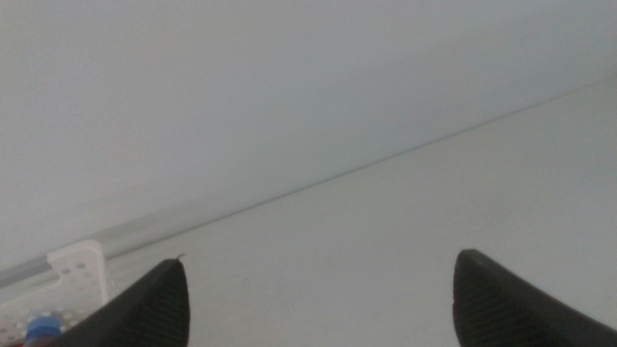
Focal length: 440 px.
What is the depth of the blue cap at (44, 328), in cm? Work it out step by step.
Physical size: about 3.4 cm
Edge pixels: (27, 328), (60, 328)
Size in pixels = 60 - 27 = 33 px
Distance from the camera = focal length * physical size / size in pixels = 440 * 3.4 / 33 = 45.3 cm
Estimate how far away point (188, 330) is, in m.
0.116
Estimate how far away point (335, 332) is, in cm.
50.8
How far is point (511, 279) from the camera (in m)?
0.098
